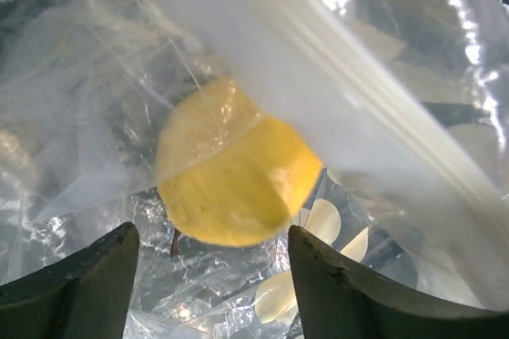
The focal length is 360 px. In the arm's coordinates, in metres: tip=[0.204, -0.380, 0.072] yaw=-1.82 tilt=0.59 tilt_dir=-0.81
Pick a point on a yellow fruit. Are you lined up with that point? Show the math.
Yellow fruit: at (249, 177)
Spot straight below the gripper: (209, 224)
Offset right in the picture ~ 0.017 m
Offset up in the picture ~ 0.021 m
Picture right, in the arm's axes = (cos(yaw), sin(yaw)) = (cos(-1.82), sin(-1.82)) = (-0.247, -0.969)
Picture up, in the arm's axes = (-sin(yaw), cos(yaw)) = (0.969, -0.247)
Move = offset right * picture right + offset up * picture up = 0.017 * (-0.247, -0.969) + 0.021 * (0.969, -0.247) = (0.016, -0.022) m
Target = tip + move = (0.204, -0.380) + (0.016, -0.022) = (0.220, -0.402) m
Length of the move = sqrt(0.016**2 + (-0.022)**2) = 0.027 m
Lined up (within 0.02 m)? 0.027 >= 0.02, so no
